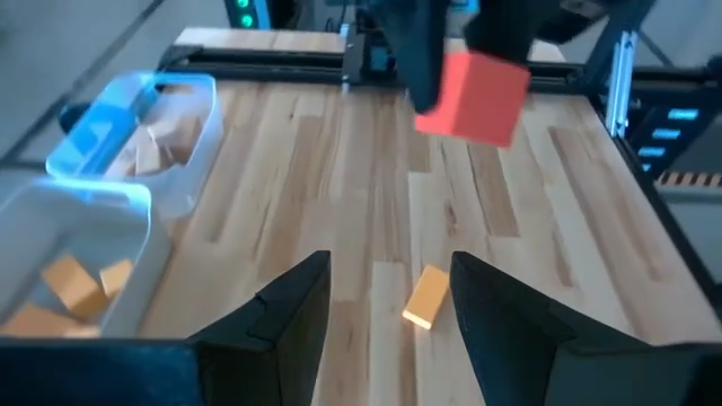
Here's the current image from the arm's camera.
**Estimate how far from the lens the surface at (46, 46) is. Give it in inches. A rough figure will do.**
It's 92 inches away.

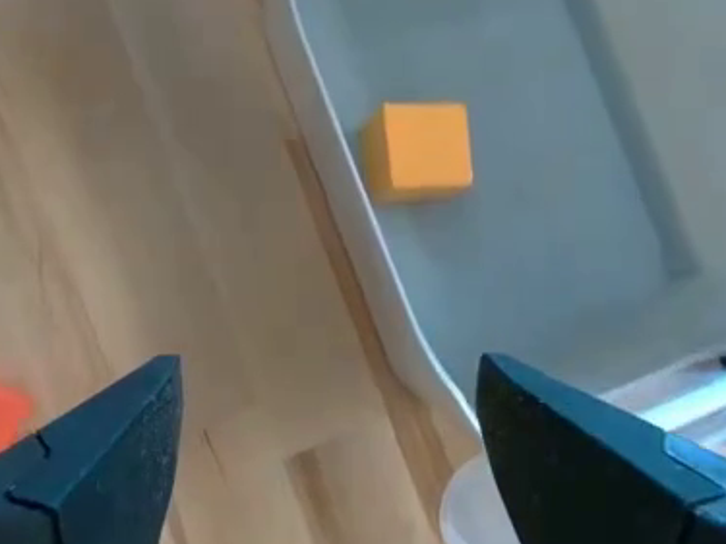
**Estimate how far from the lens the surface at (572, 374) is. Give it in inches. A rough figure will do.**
It's 10 inches away.

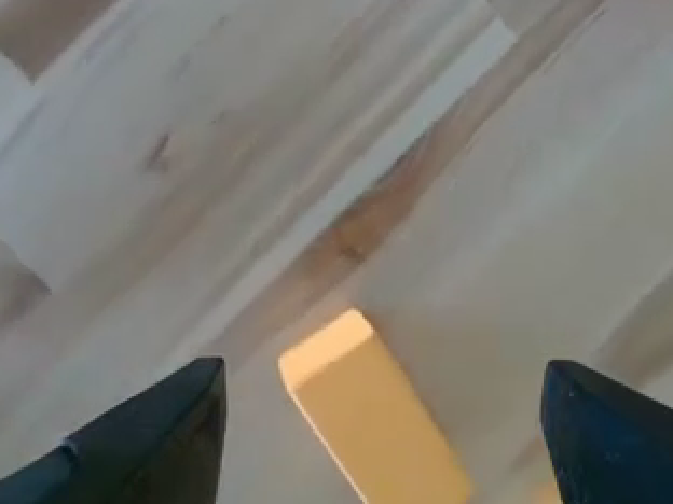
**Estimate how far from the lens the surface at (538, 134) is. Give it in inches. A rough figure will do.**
It's 9 inches away.

